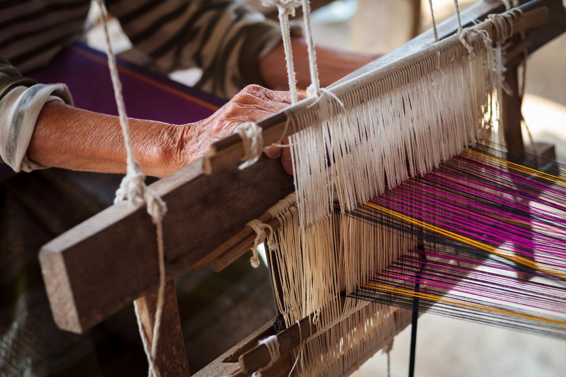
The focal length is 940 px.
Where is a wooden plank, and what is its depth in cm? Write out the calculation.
Pixel: (132, 246)
Edge pixels: (50, 296), (281, 167)
Size in the image = √((281 - 50)² + (296 - 167)²) = 265 px
Actual size ≈ 31.0 cm
Depth = focal length · actual size / size in the image = 940 · 31.0 / 265 = 110.0 cm
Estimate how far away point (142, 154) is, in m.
1.317
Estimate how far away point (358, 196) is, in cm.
129.6
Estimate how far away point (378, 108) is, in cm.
129.8
